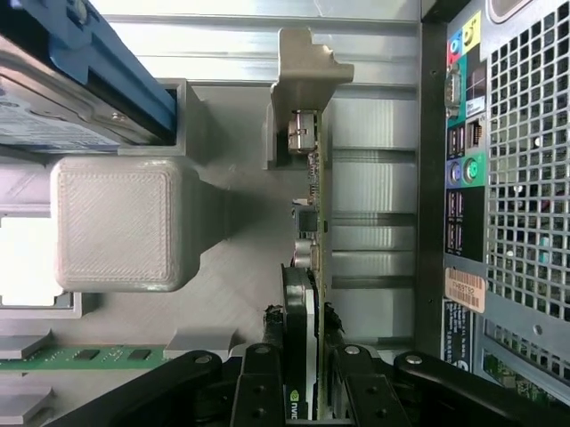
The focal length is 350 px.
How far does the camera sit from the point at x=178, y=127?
17.2 centimetres
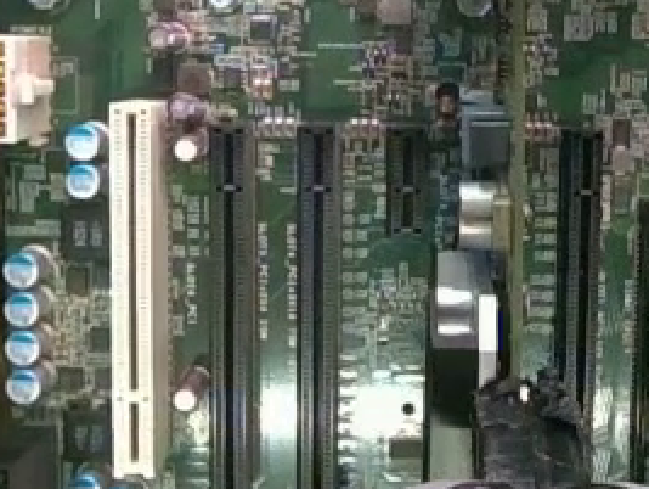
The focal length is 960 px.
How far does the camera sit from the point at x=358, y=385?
23.8 centimetres
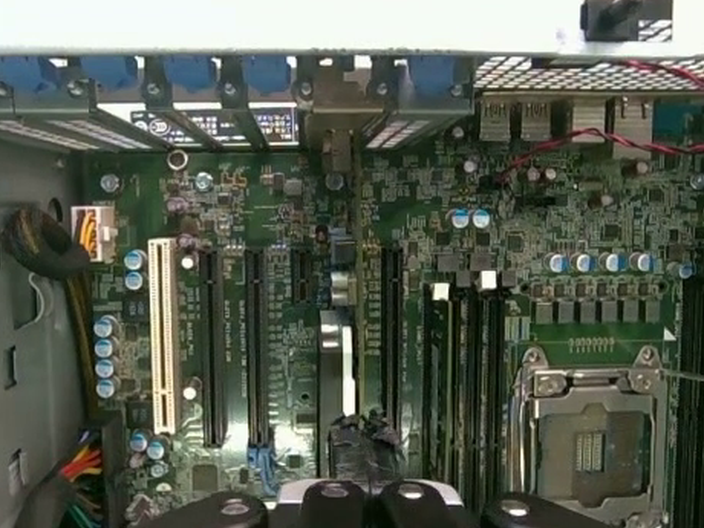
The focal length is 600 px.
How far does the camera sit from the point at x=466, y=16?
12.2 centimetres
